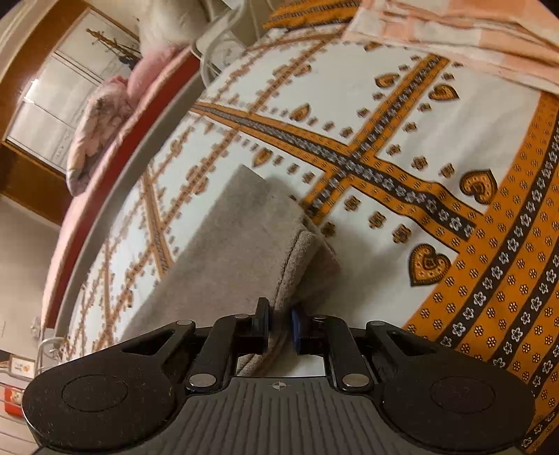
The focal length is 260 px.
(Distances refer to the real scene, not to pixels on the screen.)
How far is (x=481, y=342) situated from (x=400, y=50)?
25.7 cm

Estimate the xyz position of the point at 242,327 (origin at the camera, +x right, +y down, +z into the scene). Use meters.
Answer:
(-0.014, 0.032, 0.093)

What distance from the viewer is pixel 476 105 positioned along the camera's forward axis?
12.4 cm

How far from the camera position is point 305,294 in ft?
0.445

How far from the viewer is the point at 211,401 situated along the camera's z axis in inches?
1.93

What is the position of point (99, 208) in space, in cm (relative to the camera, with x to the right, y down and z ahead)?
(-88.0, -16.4, 103.7)

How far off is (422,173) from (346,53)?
0.660 ft

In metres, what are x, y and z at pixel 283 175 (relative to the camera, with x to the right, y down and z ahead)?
(0.003, -0.056, 0.215)

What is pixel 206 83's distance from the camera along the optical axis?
1.690 ft

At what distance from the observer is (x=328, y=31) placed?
28.9cm

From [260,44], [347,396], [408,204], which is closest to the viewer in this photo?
[347,396]

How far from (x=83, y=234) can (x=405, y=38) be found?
1.432 meters

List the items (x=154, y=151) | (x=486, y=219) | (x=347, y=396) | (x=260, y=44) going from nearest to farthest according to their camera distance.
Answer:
(x=347, y=396) < (x=486, y=219) < (x=260, y=44) < (x=154, y=151)

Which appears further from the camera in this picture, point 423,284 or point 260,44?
point 260,44

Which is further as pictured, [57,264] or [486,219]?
[57,264]

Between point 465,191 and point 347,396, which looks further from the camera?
point 465,191

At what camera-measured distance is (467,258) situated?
0.107m

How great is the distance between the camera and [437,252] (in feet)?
0.388

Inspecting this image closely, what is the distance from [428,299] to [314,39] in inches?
15.02

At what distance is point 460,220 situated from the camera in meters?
0.115

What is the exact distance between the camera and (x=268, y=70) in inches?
13.28

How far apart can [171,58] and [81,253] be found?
3.534ft

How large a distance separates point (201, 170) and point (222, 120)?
9.4cm
